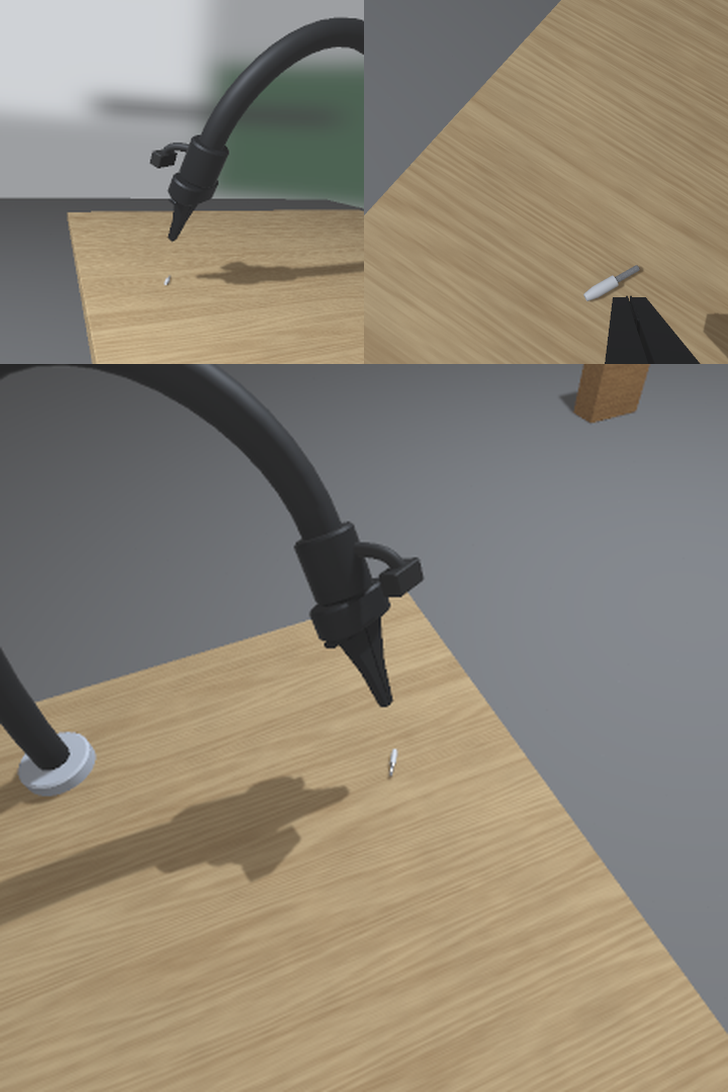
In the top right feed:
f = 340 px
[request] Is the gripper going to be short of the plug even after moving 10 cm in the direction it points? (yes/no)
[reply] No.
[request] Tell me if the tool tip is pointed at the plug with no more than 5 cm of miss. (yes/no)
[reply] Yes.
